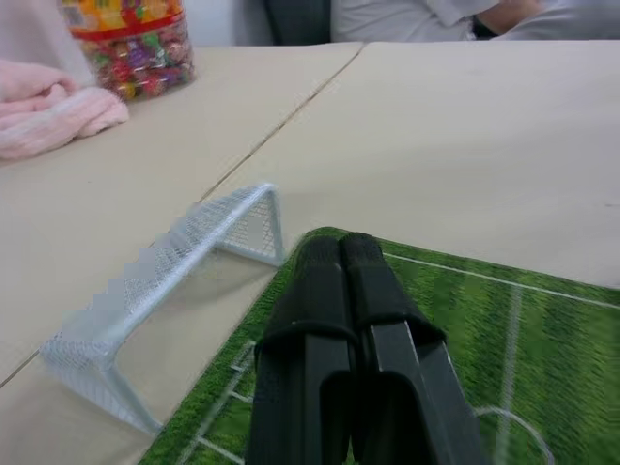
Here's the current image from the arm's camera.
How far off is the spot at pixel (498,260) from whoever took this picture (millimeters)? Close to 212 mm.
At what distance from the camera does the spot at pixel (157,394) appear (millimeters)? Estimated at 172 mm.
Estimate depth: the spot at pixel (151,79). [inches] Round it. Looks like 20 in.
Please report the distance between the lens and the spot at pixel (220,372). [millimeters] That's 179 mm.
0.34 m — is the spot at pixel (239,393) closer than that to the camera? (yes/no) Yes
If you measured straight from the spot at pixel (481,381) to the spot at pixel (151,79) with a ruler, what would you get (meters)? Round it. It comes to 0.52 m.
